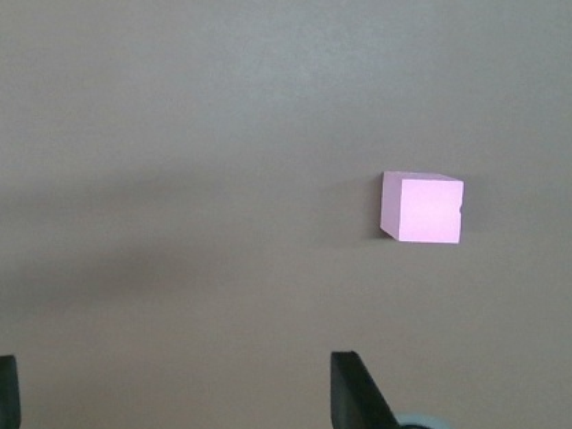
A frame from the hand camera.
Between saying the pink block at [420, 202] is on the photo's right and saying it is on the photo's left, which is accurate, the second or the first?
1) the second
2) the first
2)
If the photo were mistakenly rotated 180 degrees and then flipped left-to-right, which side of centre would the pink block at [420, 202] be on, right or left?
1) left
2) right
2)
